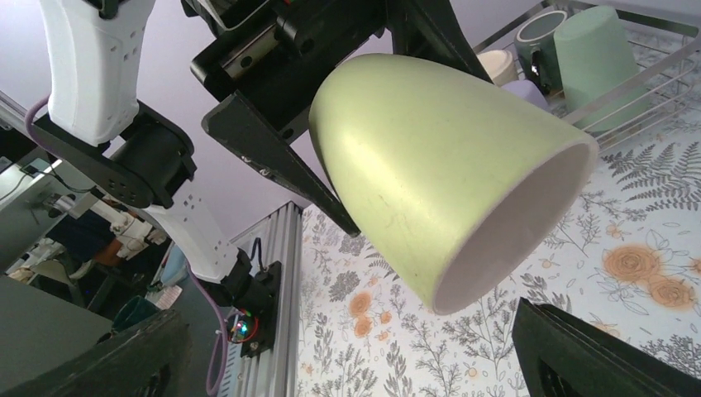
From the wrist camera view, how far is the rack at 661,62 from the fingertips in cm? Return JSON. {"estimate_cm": 44.7}
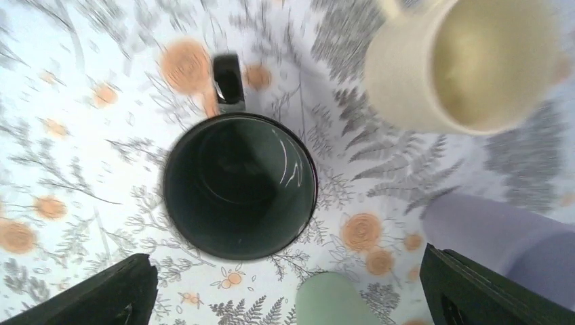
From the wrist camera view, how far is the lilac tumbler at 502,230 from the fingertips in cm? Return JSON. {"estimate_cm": 18.0}
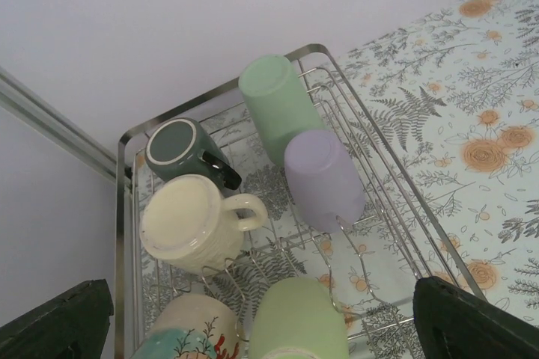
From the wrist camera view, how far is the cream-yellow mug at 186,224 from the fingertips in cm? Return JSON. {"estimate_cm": 25.5}
